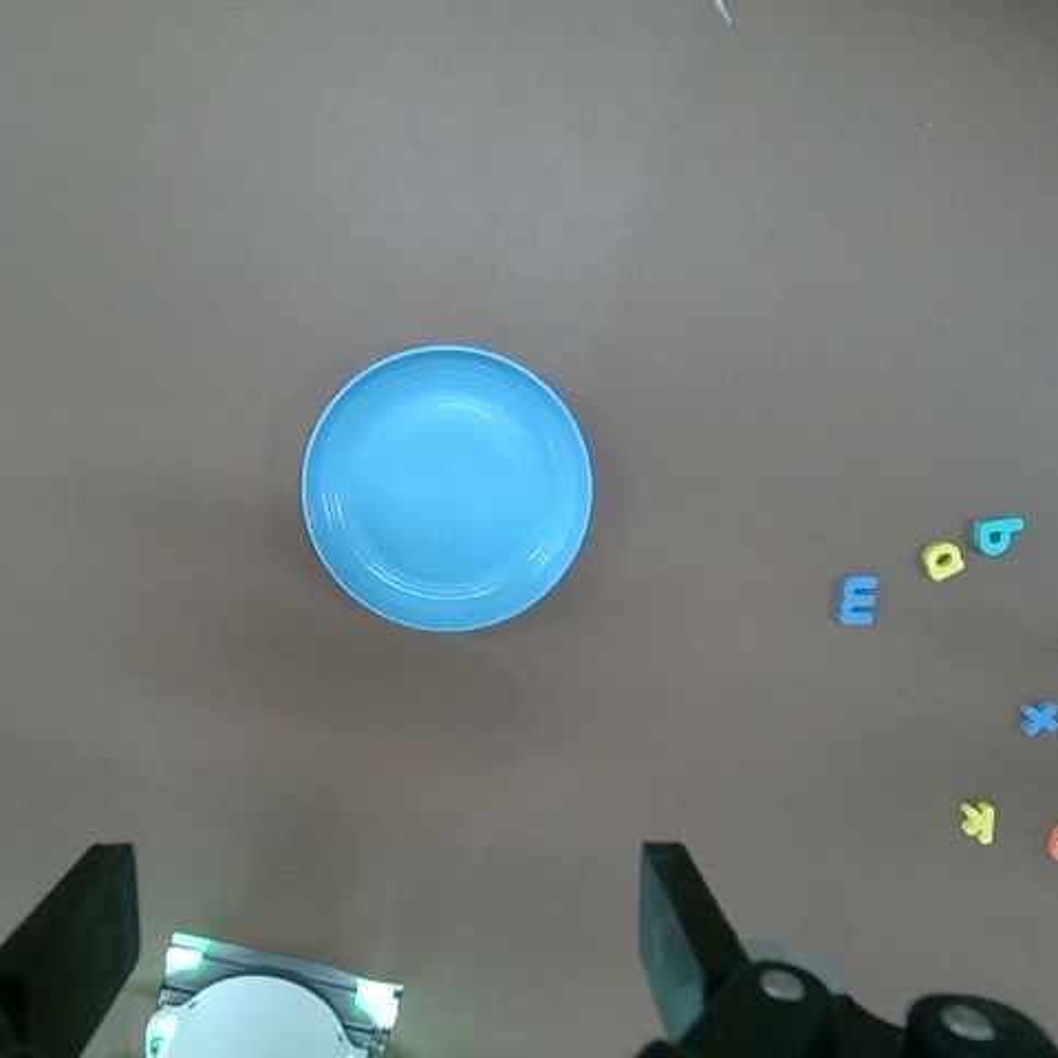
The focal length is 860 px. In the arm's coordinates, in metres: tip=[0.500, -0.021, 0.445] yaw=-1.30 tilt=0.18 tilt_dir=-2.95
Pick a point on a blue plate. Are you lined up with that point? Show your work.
Blue plate: pixel (446, 472)
Going straight down, the gripper lands at: (437, 458)
Error right in the picture ~ 0.006 m
Error up in the picture ~ -0.010 m
Picture right, in the arm's axes = (cos(yaw), sin(yaw)) = (cos(-1.30), sin(-1.30)) = (0.267, -0.964)
Picture up, in the arm's axes = (-sin(yaw), cos(yaw)) = (0.964, 0.267)
Move = error right * picture right + error up * picture up = 0.006 * (0.267, -0.964) + (-0.010) * (0.964, 0.267) = (-0.008, -0.008) m
Goal = tip + move = (0.500, -0.021) + (-0.008, -0.008) = (0.492, -0.029) m
Length of the move = sqrt((-0.008)**2 + (-0.008)**2) = 0.011 m
Lined up (within 0.02 m)? 0.011 < 0.02, so yes
